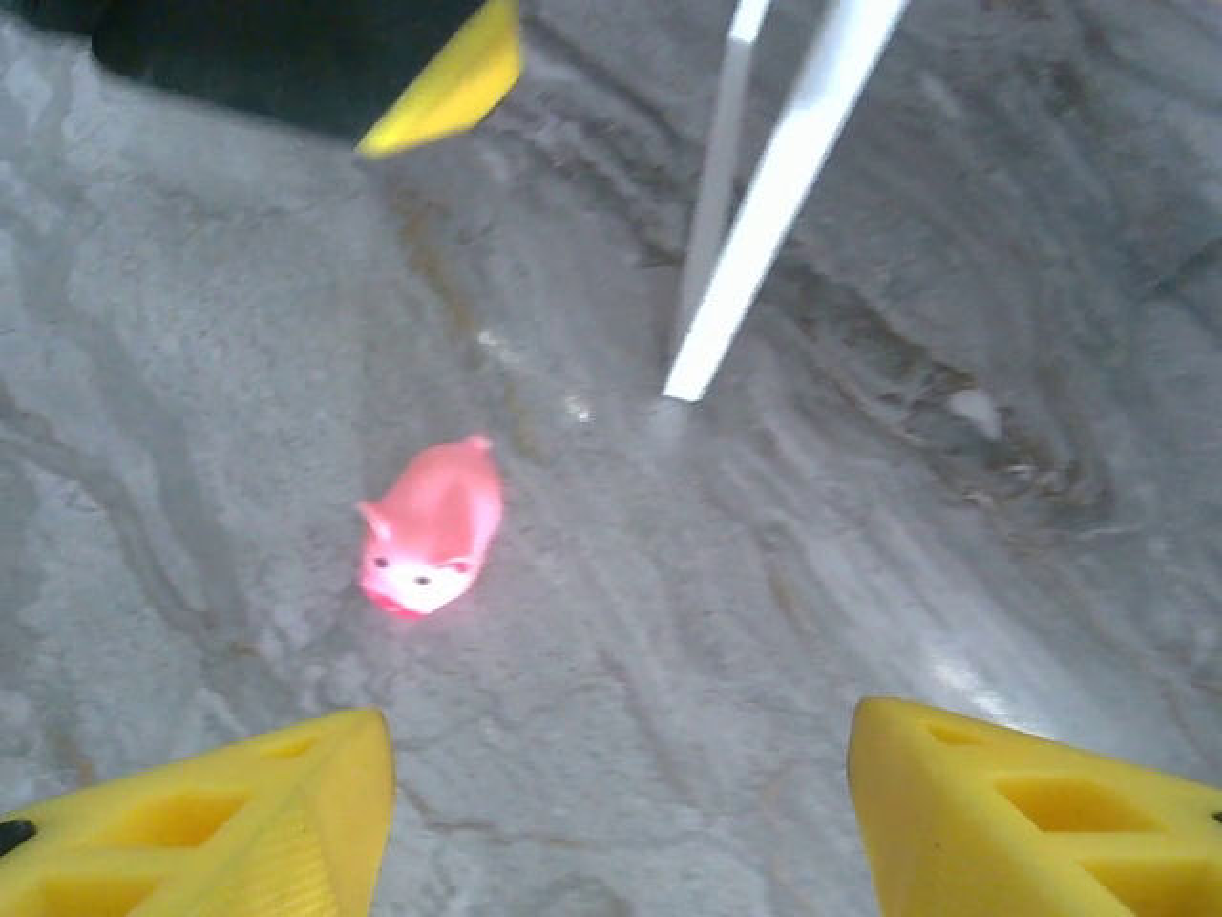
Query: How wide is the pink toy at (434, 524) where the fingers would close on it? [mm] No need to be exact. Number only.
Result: 34
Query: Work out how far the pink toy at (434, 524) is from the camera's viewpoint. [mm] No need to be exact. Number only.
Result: 188
